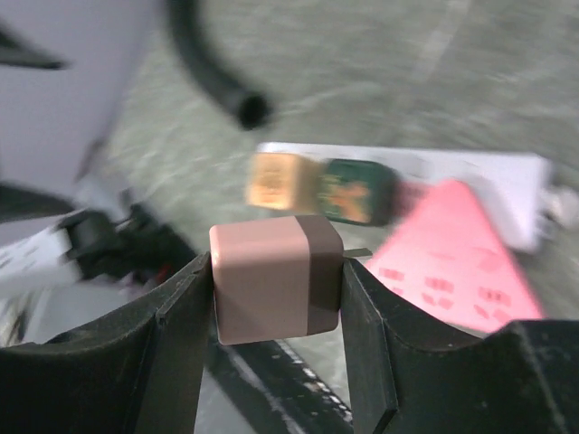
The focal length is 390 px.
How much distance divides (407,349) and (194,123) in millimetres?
593

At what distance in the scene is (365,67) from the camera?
1.440 feet

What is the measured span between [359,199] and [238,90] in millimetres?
249

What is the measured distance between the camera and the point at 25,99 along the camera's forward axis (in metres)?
0.649

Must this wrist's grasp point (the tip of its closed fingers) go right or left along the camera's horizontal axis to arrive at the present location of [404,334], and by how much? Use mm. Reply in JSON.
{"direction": "right", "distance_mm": 25}

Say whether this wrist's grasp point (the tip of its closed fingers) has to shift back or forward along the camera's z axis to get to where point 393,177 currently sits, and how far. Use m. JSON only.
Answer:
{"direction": "forward", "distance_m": 0.207}

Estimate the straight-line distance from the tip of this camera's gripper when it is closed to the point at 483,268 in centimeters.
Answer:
21.7

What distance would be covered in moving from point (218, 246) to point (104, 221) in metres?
0.448

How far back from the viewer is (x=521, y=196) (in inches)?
12.38

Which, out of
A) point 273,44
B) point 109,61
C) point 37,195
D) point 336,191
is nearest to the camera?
point 37,195

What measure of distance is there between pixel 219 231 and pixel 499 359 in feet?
0.364

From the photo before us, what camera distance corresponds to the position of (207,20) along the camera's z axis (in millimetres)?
603

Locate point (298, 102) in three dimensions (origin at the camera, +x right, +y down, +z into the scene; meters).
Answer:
(0.011, -0.144, 0.492)

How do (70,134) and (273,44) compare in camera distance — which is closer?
(273,44)

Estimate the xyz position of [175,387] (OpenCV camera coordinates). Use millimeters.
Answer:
(-27, 40, 92)

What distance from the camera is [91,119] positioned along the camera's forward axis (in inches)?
29.25

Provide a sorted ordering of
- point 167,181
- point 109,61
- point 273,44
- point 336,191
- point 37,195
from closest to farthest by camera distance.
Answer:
point 37,195 → point 336,191 → point 273,44 → point 167,181 → point 109,61

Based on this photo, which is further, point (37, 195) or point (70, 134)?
point (70, 134)

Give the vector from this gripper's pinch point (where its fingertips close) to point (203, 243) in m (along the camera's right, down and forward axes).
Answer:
(-0.122, 0.021, 0.425)

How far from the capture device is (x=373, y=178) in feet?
1.085

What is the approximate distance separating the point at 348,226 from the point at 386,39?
21.0 centimetres

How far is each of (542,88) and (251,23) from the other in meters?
0.382

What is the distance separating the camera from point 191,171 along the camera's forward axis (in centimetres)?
60.2

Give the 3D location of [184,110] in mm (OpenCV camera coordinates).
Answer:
(-166, -168, 622)

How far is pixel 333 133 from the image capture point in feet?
1.504

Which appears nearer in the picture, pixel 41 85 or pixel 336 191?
pixel 336 191

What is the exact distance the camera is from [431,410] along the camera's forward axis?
0.176 ft
